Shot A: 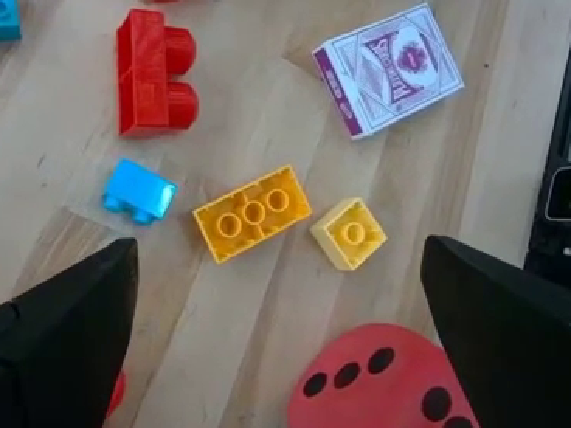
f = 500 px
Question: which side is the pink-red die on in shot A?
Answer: right

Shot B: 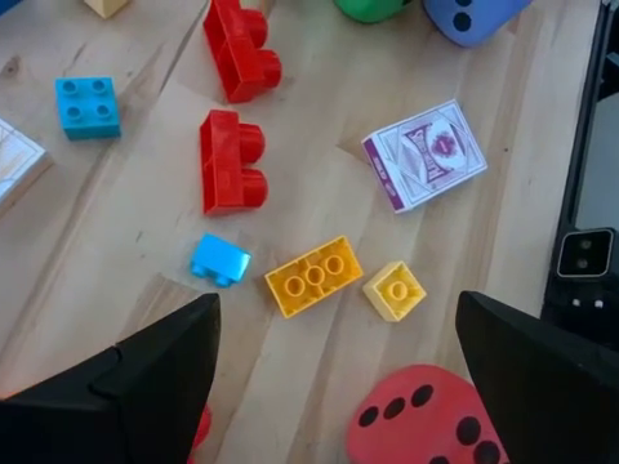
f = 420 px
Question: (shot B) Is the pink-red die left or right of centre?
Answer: right

